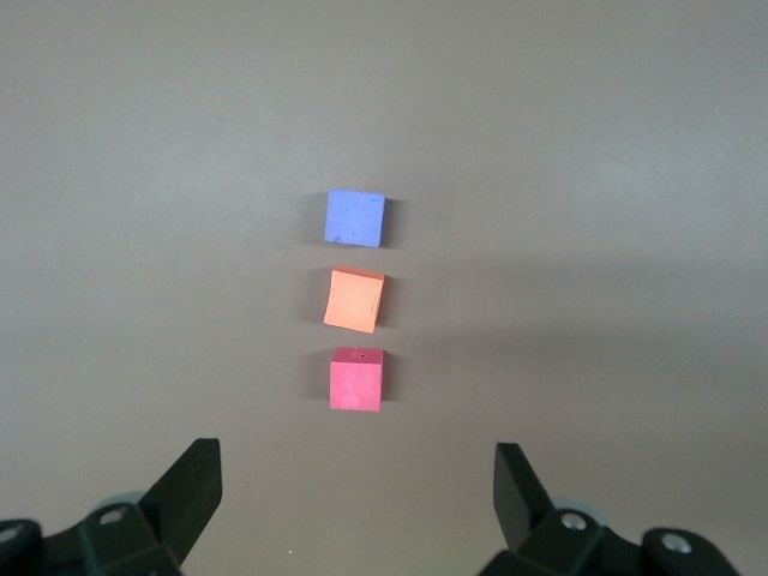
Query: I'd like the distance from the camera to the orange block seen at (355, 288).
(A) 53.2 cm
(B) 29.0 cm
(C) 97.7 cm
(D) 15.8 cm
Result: (A) 53.2 cm
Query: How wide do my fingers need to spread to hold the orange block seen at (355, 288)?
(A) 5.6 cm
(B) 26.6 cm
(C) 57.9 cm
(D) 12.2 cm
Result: (A) 5.6 cm
